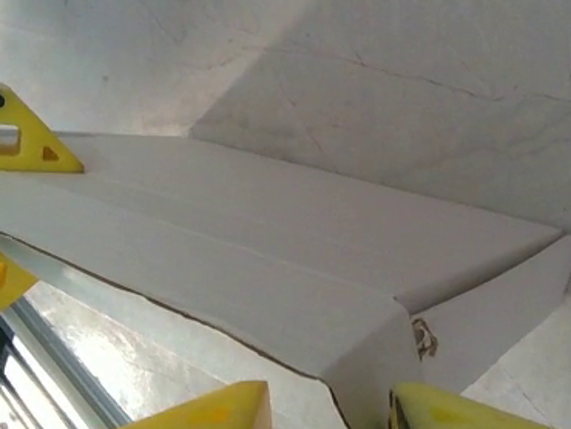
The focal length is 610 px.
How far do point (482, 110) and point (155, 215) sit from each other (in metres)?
0.133

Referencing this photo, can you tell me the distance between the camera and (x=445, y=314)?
0.390 feet

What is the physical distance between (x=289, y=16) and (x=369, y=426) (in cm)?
21.3

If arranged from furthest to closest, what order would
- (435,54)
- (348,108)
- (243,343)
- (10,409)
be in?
(10,409)
(348,108)
(435,54)
(243,343)

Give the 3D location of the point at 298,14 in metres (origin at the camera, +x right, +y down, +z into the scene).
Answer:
(0.006, -0.089, 0.267)

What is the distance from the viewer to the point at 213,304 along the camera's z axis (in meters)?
0.107

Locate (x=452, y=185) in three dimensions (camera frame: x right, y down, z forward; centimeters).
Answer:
(6.5, -1.1, 23.2)

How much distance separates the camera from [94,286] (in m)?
0.122

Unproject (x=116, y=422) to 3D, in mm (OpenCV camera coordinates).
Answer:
(-104, 128, 387)

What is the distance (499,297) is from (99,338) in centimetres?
29.9

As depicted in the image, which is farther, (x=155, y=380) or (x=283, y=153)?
(x=155, y=380)

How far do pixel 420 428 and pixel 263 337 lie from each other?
0.030 meters

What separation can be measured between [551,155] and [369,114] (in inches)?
2.98

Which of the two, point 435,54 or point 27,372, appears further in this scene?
point 27,372

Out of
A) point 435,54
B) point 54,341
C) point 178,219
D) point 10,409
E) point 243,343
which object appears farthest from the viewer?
point 10,409

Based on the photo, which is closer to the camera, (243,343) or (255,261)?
(243,343)

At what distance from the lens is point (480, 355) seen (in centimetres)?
14.2

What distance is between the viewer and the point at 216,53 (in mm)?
300

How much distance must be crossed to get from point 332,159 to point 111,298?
0.161m

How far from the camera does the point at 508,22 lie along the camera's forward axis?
0.693 ft

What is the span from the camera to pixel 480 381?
0.235 metres

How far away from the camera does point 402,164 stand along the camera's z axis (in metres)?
0.245

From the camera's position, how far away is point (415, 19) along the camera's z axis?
9.17 inches
